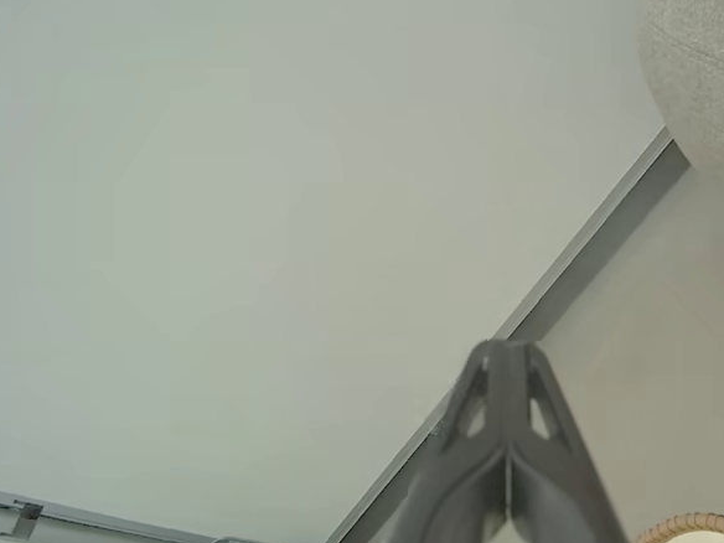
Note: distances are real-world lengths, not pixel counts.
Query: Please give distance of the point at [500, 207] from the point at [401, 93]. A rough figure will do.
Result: Around 17 centimetres, point to point.
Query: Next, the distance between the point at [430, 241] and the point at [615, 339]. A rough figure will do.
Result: About 25 centimetres.
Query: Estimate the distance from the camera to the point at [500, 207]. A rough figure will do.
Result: Looks like 69 centimetres.
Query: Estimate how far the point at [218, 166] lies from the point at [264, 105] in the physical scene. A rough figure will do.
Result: Approximately 8 centimetres.
